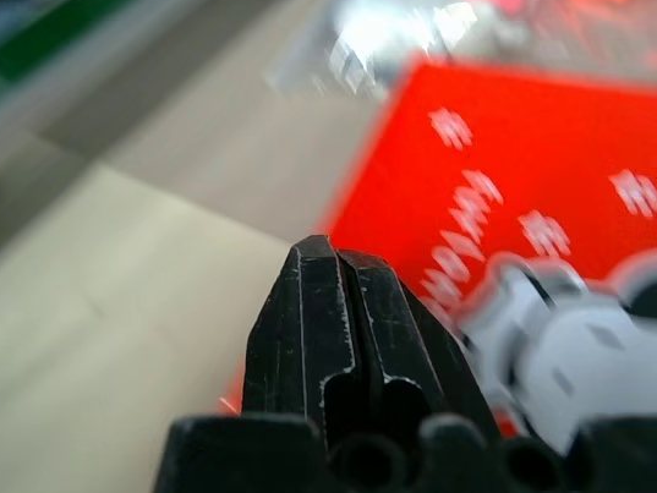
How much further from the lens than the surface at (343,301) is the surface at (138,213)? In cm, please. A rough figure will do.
22 cm.

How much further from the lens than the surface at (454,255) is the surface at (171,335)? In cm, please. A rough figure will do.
8 cm.

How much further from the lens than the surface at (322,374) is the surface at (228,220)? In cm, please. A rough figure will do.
21 cm.

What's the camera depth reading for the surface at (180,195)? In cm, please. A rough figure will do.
30 cm.

